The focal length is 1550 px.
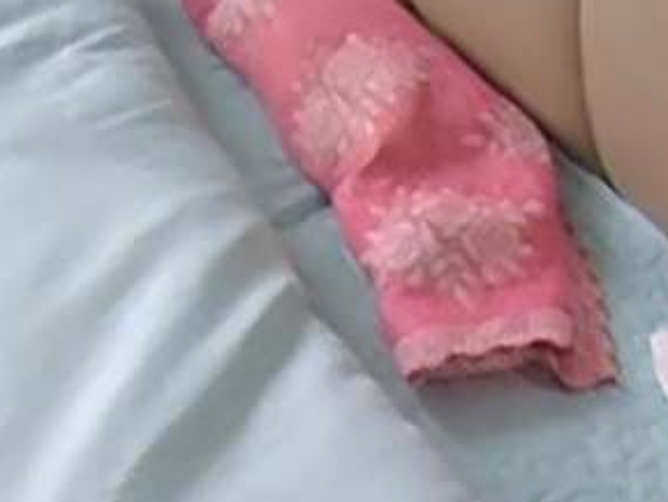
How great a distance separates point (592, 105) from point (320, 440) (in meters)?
0.505

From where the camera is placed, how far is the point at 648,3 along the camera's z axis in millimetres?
1089

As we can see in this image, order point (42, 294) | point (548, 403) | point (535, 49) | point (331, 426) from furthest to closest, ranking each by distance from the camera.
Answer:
point (535, 49)
point (548, 403)
point (42, 294)
point (331, 426)

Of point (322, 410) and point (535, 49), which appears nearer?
point (322, 410)

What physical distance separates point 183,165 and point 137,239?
0.126 meters

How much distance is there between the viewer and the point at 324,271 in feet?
3.877

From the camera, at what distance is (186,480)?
750mm

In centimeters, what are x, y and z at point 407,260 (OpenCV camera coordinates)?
(5.3, 0.7, 110.1)

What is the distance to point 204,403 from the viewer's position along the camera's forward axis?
2.671 feet

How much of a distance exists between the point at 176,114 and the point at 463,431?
14.02 inches

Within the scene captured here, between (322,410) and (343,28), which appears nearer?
(322,410)

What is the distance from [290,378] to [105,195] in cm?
24.9

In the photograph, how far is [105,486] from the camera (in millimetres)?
747

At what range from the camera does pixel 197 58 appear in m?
1.437

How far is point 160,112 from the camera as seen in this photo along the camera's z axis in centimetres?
118.6

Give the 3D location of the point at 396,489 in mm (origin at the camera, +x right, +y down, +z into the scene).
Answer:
(30, 115, 746)

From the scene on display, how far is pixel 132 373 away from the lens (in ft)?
2.758

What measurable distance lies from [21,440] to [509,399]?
37.6 cm

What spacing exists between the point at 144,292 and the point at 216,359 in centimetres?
9.3

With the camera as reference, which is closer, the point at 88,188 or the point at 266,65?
the point at 88,188

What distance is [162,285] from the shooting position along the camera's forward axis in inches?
36.61

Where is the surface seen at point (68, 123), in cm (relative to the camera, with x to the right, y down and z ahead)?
(-19.2, -9.2, 114.0)

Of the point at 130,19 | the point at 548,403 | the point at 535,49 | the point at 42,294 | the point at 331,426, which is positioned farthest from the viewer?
the point at 130,19
